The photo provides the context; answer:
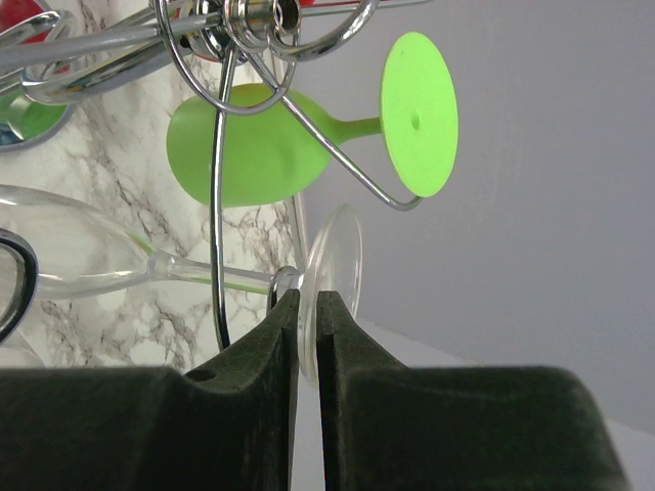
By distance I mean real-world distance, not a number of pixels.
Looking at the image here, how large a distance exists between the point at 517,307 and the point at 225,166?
41.8 centimetres

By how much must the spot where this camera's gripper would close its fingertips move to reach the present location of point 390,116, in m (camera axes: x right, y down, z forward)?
(0.033, -0.075, 0.024)

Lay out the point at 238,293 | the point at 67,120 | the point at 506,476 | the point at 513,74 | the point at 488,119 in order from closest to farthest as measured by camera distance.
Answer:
the point at 506,476 → the point at 67,120 → the point at 513,74 → the point at 488,119 → the point at 238,293

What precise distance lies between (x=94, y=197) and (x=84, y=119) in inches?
2.99

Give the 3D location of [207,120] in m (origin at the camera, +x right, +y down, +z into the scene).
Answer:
(-0.072, -0.075, 0.237)

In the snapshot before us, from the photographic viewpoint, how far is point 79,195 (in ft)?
1.28

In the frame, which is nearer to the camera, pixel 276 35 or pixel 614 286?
pixel 276 35

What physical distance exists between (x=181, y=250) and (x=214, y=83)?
206 millimetres

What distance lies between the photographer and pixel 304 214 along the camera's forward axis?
26.31 inches

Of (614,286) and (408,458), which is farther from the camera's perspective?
(614,286)

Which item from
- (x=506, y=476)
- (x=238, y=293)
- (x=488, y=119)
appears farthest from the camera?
(x=238, y=293)

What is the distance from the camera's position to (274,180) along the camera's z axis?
0.803ft

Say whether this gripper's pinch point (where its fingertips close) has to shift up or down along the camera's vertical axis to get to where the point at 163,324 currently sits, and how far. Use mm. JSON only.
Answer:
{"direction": "down", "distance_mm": 78}

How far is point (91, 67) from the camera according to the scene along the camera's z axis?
0.453 feet

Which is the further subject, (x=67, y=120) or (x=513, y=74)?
(x=513, y=74)

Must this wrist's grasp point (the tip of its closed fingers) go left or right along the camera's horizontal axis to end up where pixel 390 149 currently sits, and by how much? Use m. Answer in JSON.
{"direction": "right", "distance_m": 0.033}

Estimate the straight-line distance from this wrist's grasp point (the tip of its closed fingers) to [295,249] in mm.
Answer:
524

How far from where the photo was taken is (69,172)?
379mm

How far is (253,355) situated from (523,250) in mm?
454

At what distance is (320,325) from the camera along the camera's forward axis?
10.8 centimetres

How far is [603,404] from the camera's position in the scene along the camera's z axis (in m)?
0.48

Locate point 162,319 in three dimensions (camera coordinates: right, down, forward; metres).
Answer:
(-0.208, 0.090, 0.498)

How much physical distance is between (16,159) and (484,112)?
0.45 m

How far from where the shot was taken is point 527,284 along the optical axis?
0.48 metres

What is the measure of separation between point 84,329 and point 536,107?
52.1 centimetres

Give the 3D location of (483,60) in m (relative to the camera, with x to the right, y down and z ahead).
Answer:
(0.158, -0.192, 0.410)

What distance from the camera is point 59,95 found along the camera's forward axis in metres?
0.15
